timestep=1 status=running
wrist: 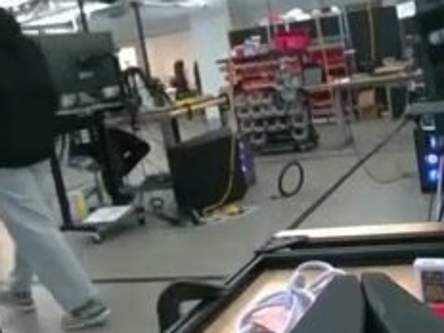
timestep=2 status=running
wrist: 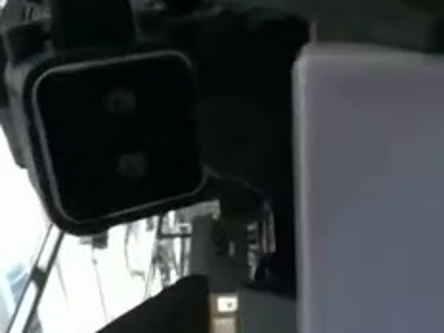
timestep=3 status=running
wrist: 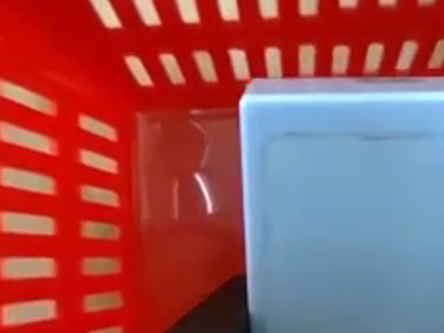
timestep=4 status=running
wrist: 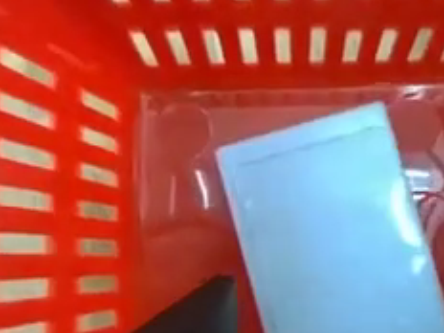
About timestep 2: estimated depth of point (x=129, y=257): 17 feet
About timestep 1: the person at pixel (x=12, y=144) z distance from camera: 9 feet
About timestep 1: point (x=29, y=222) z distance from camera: 9 feet
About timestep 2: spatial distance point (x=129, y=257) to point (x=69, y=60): 17 feet
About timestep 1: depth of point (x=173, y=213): 15 feet
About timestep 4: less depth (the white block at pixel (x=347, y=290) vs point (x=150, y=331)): point (x=150, y=331)
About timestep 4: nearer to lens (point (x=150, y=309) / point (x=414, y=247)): point (x=414, y=247)
